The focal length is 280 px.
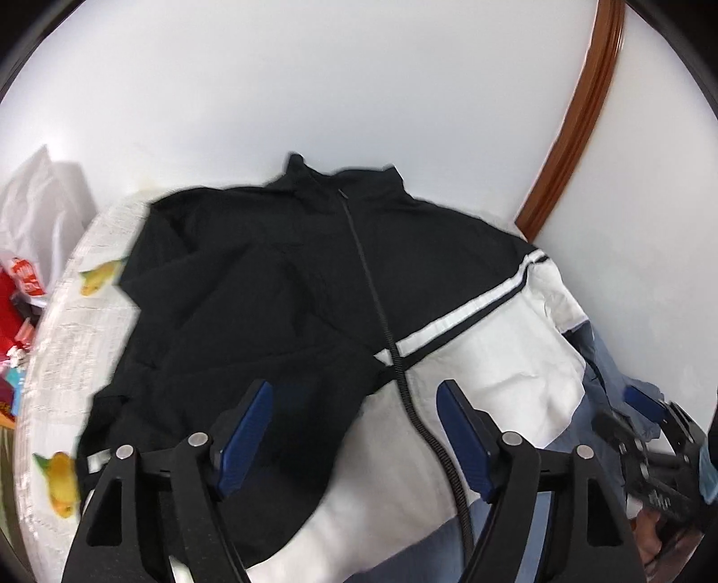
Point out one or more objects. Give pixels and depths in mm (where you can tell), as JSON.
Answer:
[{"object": "white plastic bag", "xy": [40, 206]}, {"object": "bed", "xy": [67, 340]}, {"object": "zip", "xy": [390, 340], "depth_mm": 271}]

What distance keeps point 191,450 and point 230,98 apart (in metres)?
0.456

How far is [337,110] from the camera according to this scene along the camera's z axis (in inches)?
14.22

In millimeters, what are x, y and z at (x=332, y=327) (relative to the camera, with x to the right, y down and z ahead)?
(-22, 16, 258)

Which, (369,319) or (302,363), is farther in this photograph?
(369,319)

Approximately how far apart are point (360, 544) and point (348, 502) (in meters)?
0.031

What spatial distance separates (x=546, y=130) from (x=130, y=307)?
841 millimetres

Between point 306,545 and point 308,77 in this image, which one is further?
point 308,77

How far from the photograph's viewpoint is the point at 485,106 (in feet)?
1.271

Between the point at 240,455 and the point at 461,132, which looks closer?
the point at 240,455

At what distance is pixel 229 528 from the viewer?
0.384 feet

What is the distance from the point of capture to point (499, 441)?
6.8 cm

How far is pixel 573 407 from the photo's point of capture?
25.4cm

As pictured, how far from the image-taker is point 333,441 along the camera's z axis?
0.569 feet

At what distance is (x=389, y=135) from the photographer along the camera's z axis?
0.416m

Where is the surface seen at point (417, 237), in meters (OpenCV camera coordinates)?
(0.094, -0.113, 0.406)

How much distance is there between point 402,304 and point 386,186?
0.235 m

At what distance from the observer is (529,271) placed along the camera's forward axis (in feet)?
1.288
